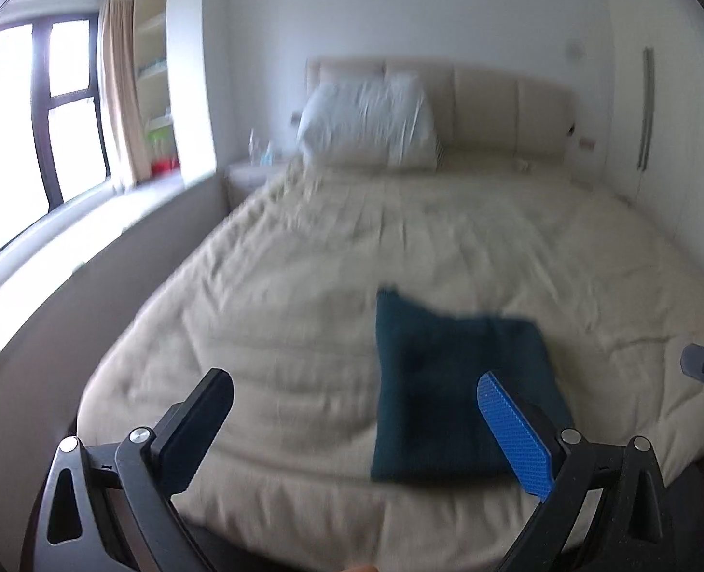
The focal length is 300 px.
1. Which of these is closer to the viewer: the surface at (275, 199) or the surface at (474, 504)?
The surface at (474, 504).
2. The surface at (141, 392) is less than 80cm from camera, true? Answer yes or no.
Yes.
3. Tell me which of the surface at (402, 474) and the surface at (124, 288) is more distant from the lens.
The surface at (124, 288).
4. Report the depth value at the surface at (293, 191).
113.2cm.
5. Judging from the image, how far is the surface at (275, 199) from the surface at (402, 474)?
101.3cm.
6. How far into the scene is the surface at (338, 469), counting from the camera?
31.0cm.
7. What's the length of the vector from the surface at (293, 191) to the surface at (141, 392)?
93.4cm.
